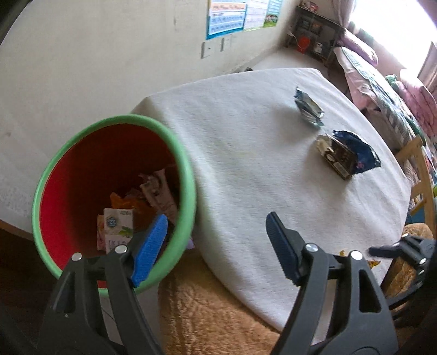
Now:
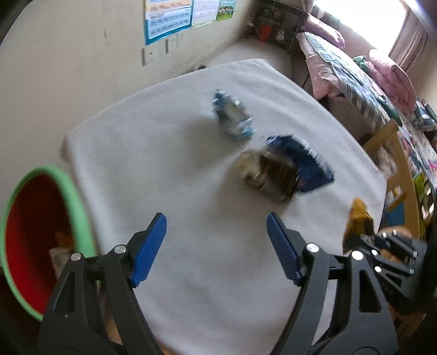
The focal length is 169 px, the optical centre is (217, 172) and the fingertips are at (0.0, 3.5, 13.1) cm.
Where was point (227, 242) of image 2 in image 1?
[313, 202]
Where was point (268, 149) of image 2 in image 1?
[335, 138]
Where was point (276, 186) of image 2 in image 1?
[343, 165]
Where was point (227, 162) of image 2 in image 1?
[307, 142]
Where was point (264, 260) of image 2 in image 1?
[336, 222]
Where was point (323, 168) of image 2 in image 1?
[374, 155]
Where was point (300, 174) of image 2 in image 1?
[358, 158]
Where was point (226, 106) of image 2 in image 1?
[305, 100]
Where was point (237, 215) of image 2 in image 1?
[318, 183]
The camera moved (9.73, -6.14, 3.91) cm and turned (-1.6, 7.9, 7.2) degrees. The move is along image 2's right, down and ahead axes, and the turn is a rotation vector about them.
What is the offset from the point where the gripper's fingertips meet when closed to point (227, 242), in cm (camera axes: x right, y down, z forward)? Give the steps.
Same point in image 1: (313, 202)
Lens distortion: too large to triangulate
Estimated depth ≈ 18.5 cm
Right of the camera ≈ 1.2 cm
Down from the camera ≈ 8.3 cm
From the fingertips = (right, down, depth) − fingertips = (1.2, 8.3, 18.5) − (0.0, 3.5, 13.1) = (1.2, 4.8, 5.4) cm
Between the fingers? no
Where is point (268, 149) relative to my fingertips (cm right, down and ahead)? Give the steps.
Same point in image 1: (335, 138)
Lens distortion: too large to triangulate
Estimated depth ≈ 25.0 cm
Right of the camera ≈ 7.9 cm
Down from the camera ≈ -3.5 cm
From the fingertips = (right, down, depth) − fingertips = (7.9, -3.5, 25.0) − (0.0, 3.5, 13.1) = (7.9, -7.0, 11.9) cm
Between the fingers? no
